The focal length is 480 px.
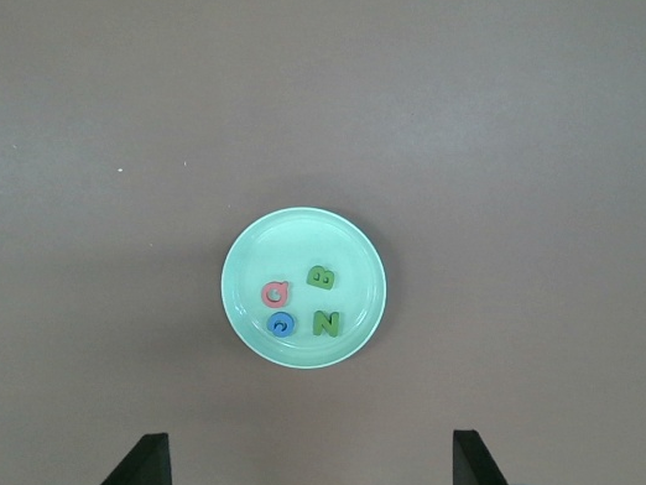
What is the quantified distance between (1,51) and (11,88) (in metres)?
0.042

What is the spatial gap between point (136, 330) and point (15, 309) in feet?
0.535

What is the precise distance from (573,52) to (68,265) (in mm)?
658

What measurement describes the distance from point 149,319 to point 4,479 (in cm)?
32.8

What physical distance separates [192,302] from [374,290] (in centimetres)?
23.1

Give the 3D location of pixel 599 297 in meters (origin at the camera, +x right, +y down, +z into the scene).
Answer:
(0.338, 0.067, 0.566)

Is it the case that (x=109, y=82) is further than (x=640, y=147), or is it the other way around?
(x=109, y=82)

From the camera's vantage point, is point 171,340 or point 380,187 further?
point 171,340

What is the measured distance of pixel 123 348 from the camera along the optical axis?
0.628 m

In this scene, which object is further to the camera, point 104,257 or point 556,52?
point 104,257

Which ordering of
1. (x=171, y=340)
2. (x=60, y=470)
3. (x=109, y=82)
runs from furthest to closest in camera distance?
(x=60, y=470)
(x=171, y=340)
(x=109, y=82)

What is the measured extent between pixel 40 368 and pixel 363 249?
46.0cm

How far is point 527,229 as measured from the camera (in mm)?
563

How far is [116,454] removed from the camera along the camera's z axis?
651 mm

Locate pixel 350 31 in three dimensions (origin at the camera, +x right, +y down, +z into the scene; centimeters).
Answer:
(3.2, -23.9, 55.2)

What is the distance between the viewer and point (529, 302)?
57.4cm

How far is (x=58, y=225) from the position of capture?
61.3 cm

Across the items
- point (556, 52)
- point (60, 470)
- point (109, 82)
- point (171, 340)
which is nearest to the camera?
point (556, 52)

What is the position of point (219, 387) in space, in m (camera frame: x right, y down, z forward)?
(-0.135, 0.191, 0.624)

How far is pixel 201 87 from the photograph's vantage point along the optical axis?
57.5cm

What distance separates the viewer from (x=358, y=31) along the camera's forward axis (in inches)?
21.69

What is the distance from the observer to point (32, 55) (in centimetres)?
58.7

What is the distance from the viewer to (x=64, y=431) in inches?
25.70
